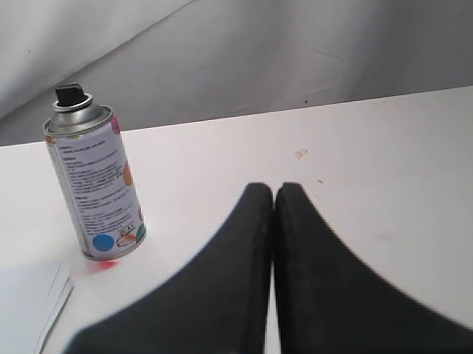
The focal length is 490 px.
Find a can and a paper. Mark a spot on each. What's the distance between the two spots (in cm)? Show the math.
Can: pixel (95, 177), depth ≈ 41.6 cm
Paper: pixel (0, 316), depth ≈ 39.8 cm
Offset across the image ≈ 13.0 cm
Depth offset = 41.6 - 39.8 = 1.8 cm
Distance = sqrt(offset across the image^2 + depth offset^2) = sqrt(13.0^2 + 1.8^2) = 13.1 cm
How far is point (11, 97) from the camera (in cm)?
94.2
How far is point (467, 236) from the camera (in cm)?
41.9
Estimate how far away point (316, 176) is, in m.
0.534
